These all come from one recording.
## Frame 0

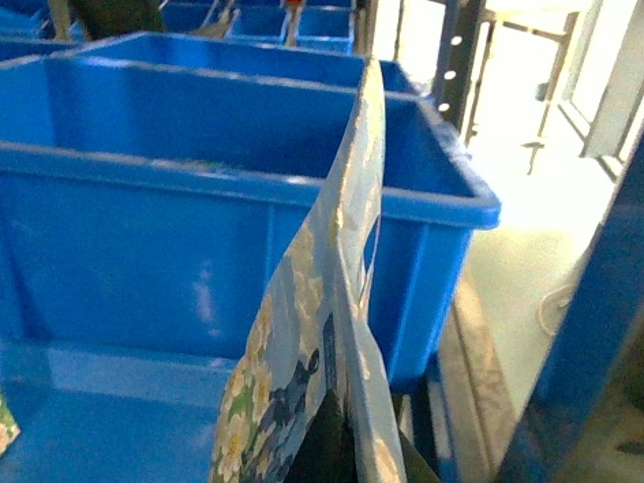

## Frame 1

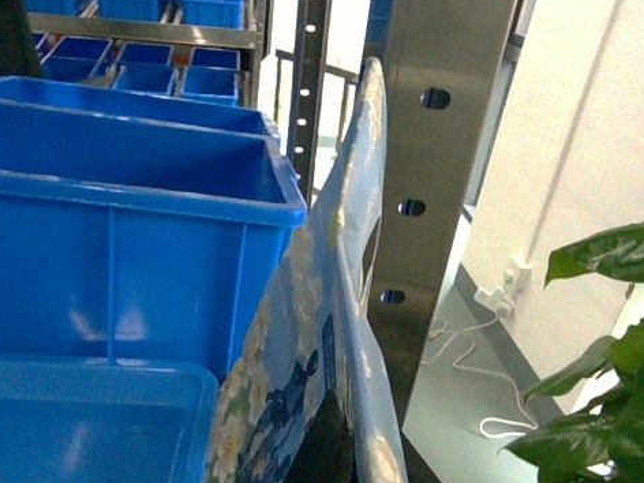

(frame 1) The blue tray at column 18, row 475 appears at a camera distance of 0.34 meters.
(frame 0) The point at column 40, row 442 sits 0.35 meters from the camera.
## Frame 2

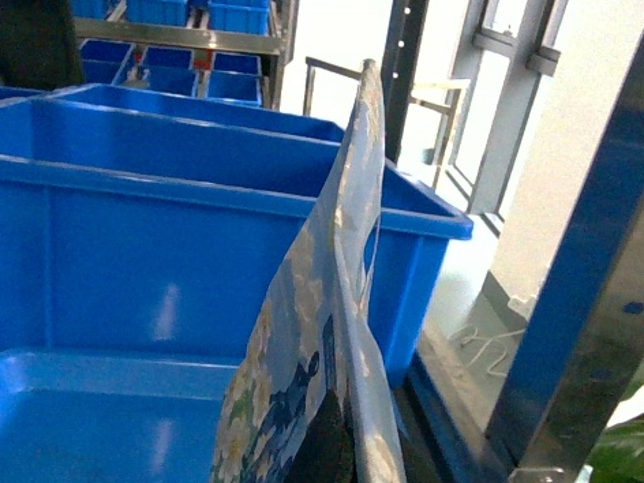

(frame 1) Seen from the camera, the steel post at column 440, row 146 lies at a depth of 0.24 meters.
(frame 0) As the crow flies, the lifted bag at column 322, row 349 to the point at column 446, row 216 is 0.25 meters.
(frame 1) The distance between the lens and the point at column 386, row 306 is 0.28 meters.
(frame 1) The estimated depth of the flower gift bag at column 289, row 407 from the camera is 0.13 meters.
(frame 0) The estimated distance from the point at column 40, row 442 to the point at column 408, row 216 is 0.29 meters.
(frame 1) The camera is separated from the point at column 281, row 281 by 0.16 meters.
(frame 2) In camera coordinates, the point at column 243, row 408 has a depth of 0.17 meters.
